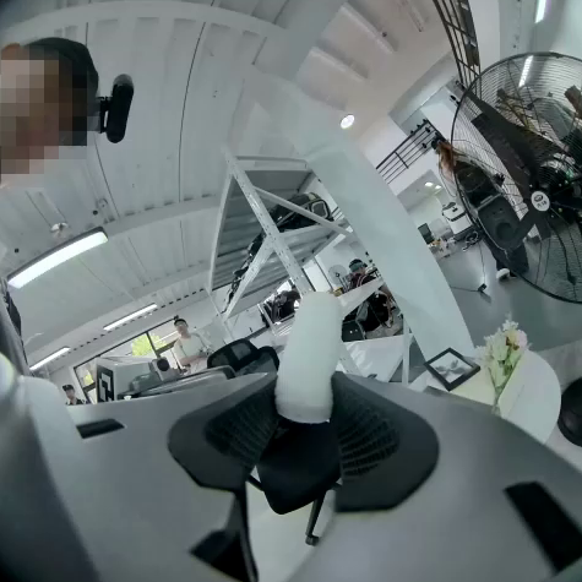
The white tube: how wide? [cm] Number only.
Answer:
3
